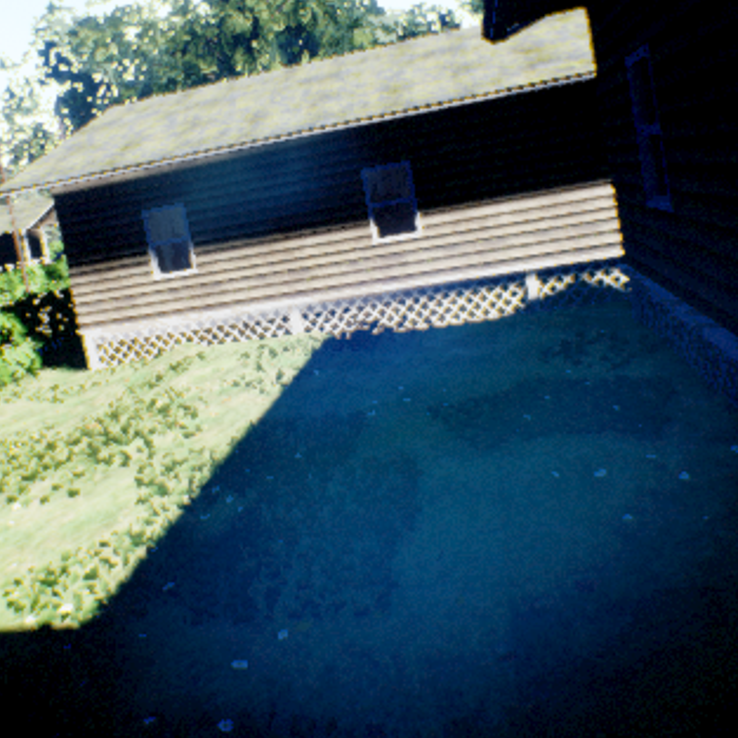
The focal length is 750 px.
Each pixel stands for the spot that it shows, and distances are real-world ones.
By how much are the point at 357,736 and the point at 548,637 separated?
1132 mm

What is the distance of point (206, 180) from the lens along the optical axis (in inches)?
620

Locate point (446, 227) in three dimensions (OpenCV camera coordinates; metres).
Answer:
(1.56, -2.97, 15.37)

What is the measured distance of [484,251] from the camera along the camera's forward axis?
607 inches

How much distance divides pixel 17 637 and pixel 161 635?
1.03 meters

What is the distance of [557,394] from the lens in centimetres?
785

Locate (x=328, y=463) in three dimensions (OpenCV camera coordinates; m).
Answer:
(-0.39, 0.81, 7.09)

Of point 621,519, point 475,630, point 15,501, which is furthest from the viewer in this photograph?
point 15,501

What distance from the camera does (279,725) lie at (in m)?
3.90

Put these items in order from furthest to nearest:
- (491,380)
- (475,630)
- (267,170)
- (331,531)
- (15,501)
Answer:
(267,170), (491,380), (15,501), (331,531), (475,630)

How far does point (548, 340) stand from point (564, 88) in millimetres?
6693

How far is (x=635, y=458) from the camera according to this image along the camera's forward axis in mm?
6222

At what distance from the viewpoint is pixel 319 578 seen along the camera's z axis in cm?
516

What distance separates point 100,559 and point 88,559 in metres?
0.10

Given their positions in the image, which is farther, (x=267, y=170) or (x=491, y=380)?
(x=267, y=170)

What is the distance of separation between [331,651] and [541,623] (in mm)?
1134

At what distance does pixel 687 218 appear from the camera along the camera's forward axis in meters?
6.81

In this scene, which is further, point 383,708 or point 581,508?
point 581,508

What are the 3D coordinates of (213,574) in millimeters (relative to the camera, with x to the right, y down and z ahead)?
(-1078, 1347, 5327)

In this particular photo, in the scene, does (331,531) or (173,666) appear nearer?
(173,666)

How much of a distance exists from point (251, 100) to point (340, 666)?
50.9 ft

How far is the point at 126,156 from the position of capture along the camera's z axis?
1519 cm

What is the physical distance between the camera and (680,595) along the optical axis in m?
4.44
